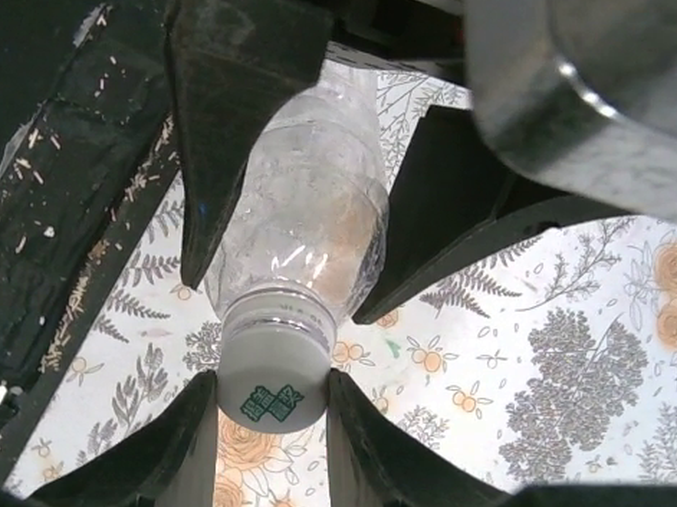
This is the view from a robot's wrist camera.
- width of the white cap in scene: 1 inch
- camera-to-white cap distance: 5 inches
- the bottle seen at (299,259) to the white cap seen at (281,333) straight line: 1 inch
